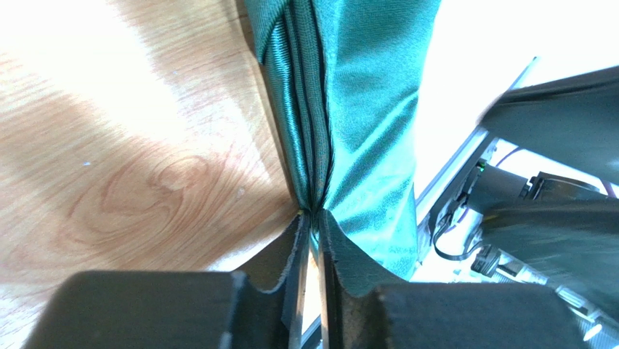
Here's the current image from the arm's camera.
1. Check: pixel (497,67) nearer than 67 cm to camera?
yes
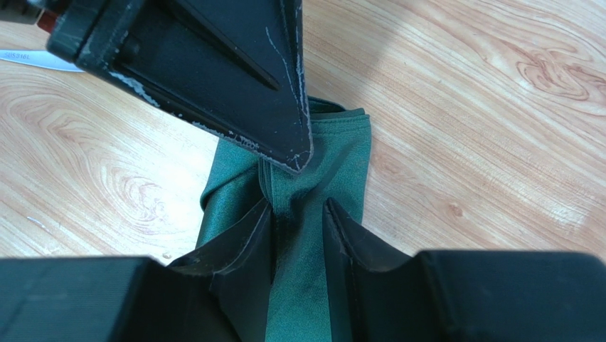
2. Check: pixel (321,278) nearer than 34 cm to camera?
yes
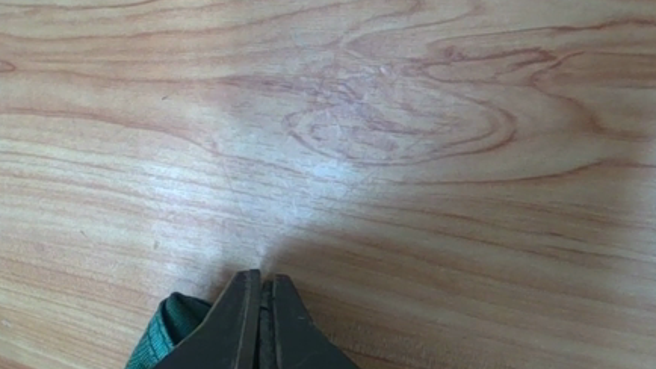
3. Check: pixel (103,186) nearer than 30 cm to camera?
yes
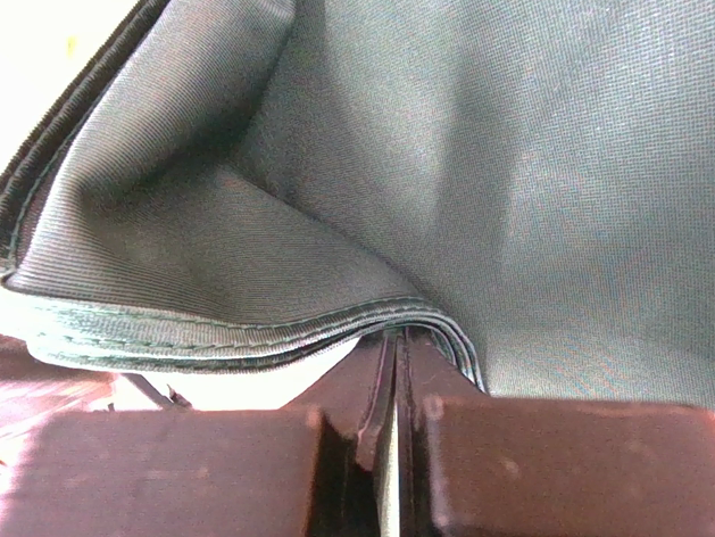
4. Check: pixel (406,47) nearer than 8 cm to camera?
no
